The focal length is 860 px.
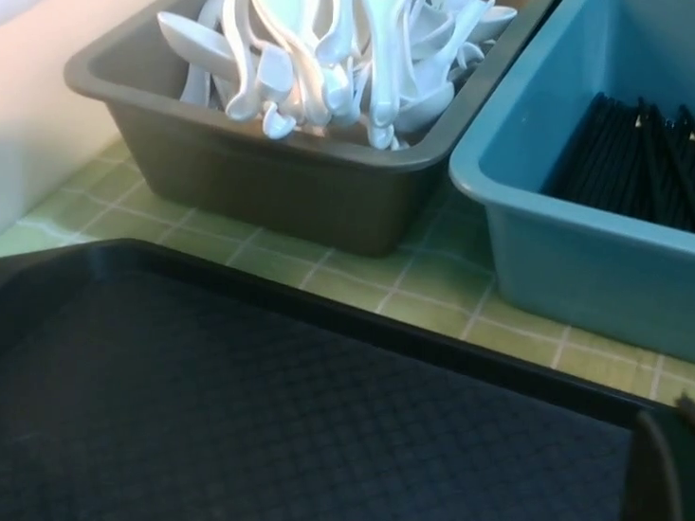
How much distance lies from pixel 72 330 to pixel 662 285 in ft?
0.98

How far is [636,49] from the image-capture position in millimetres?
609

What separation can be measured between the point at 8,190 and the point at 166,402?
185 millimetres

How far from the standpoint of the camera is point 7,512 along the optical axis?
1.228ft

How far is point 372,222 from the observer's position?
1.561 ft

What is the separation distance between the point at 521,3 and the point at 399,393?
0.33 m

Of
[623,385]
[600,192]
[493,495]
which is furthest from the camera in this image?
[600,192]

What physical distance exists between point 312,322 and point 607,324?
0.505 ft

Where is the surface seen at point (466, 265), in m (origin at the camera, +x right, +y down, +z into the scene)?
(0.070, 0.003, 0.497)

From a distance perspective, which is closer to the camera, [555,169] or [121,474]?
[121,474]

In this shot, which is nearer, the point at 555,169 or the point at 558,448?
the point at 558,448

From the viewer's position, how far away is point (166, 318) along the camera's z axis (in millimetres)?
465

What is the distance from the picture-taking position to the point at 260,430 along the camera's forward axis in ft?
1.33

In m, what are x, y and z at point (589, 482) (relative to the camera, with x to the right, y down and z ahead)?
(0.106, 0.098, 0.377)

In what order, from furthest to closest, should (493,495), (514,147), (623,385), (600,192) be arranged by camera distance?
(600,192), (514,147), (623,385), (493,495)

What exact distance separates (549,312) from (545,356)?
0.094 ft

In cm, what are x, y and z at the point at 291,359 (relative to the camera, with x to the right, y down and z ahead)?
(-2.8, 5.0, 43.9)

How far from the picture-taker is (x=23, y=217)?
1.771 ft

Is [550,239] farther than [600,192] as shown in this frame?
No

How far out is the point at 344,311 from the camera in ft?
1.47

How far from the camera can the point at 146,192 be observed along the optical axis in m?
0.56

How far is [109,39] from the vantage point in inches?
20.54

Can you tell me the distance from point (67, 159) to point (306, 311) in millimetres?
208
